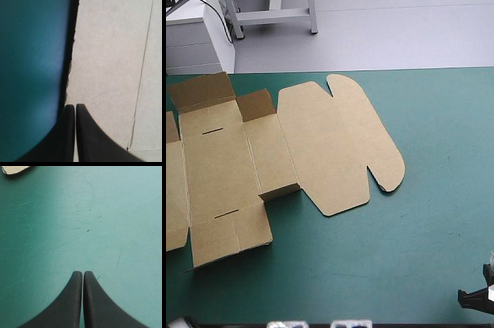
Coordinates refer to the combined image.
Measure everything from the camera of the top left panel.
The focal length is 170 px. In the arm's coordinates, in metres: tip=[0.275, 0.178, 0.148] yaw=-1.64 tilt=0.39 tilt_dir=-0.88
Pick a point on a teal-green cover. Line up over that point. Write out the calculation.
Teal-green cover: pixel (12, 74)
Going straight down, the gripper lands at: (57, 95)
Offset right in the picture ≈ -0.046 m
Offset up in the picture ≈ 0.026 m
Picture right, in the arm's axes = (cos(yaw), sin(yaw)) = (cos(-1.64), sin(-1.64)) = (-0.069, -0.998)
Picture up, in the arm's axes = (-sin(yaw), cos(yaw)) = (0.998, -0.069)
Move = offset right × picture right + offset up × picture up = -0.046 × (-0.069, -0.998) + 0.026 × (0.998, -0.069) = (0.029, 0.044) m
Target = tip + move = (0.275, 0.178) + (0.029, 0.044) = (0.304, 0.222) m
Length of the move = √(0.029² + 0.044²) = 0.053 m
Lined up to begin with (within 0.02 m)? 0.053 ≥ 0.02, so no
